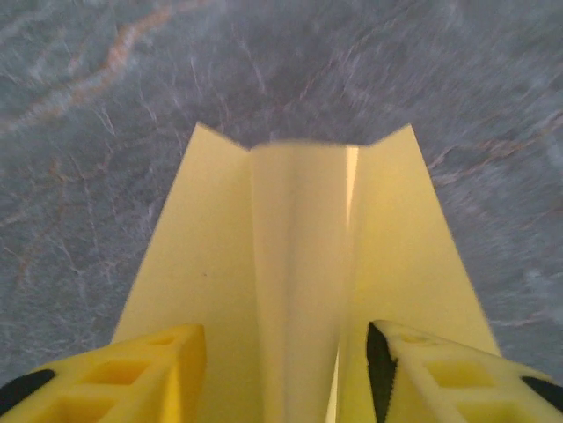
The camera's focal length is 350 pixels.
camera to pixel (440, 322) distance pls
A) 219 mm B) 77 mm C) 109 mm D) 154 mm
C
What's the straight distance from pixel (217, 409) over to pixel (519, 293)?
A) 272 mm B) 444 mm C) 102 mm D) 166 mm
C
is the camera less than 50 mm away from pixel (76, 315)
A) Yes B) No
B
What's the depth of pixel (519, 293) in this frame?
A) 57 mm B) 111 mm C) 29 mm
B
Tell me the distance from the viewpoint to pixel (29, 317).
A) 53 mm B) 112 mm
B
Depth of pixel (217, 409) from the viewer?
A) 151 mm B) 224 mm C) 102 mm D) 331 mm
C
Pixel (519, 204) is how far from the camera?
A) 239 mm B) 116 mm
B
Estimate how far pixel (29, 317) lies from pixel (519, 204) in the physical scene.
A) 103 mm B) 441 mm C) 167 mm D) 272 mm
C
